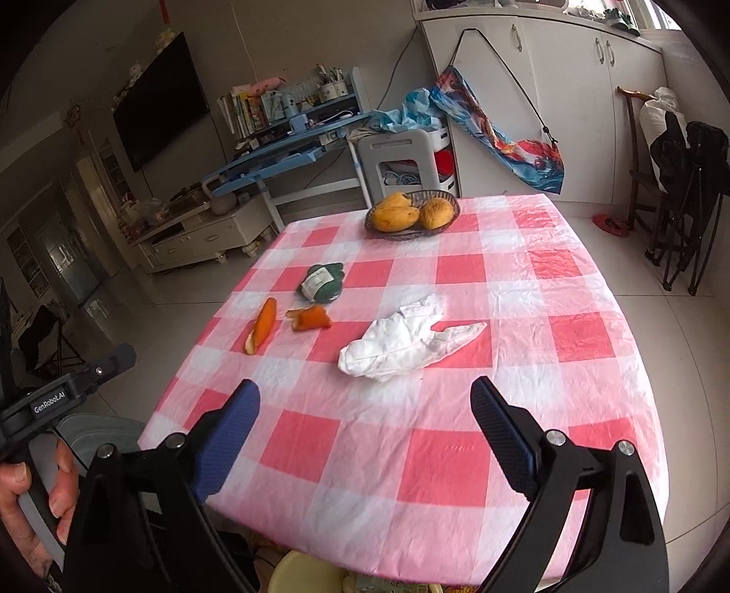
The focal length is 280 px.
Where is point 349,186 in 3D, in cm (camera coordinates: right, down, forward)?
(-7.6, -59.3, 130.2)

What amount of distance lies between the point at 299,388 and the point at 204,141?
6.689 feet

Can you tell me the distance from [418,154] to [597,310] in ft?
3.36

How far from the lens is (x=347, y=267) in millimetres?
368

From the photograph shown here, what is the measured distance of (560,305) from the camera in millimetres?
219

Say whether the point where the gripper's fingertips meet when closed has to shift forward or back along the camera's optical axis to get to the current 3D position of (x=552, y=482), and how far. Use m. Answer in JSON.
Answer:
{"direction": "back", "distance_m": 0.082}

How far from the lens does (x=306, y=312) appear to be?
0.29 metres

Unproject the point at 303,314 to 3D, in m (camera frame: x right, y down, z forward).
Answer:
(-0.064, 0.009, 0.288)

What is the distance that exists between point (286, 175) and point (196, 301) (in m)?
0.92

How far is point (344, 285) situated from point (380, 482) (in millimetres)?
233

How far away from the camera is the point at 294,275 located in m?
0.40

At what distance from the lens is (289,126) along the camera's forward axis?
4.143ft

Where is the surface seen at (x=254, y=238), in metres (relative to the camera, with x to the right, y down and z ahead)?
(-0.705, -0.429, 1.660)

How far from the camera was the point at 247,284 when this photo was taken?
16.06 inches

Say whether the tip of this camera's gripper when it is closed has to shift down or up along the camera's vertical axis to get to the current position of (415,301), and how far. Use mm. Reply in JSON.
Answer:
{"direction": "up", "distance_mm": 41}

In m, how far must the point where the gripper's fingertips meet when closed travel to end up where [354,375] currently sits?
0.10

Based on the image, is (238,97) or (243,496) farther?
(238,97)

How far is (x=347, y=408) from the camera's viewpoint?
0.698 ft

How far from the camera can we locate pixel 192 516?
0.04 metres

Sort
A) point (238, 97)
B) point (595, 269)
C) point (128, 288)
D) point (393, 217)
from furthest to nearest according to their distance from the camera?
point (128, 288)
point (238, 97)
point (393, 217)
point (595, 269)

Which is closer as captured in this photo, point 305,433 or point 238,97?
point 305,433

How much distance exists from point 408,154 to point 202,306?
1285 millimetres

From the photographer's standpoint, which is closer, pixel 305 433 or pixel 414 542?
pixel 414 542

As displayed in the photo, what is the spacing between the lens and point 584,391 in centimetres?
15.3

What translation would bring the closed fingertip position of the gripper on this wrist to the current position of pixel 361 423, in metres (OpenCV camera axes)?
(-0.003, 0.052, 0.069)

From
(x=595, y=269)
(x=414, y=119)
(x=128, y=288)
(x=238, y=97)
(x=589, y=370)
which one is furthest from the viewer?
(x=128, y=288)

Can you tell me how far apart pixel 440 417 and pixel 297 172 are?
1.65 meters
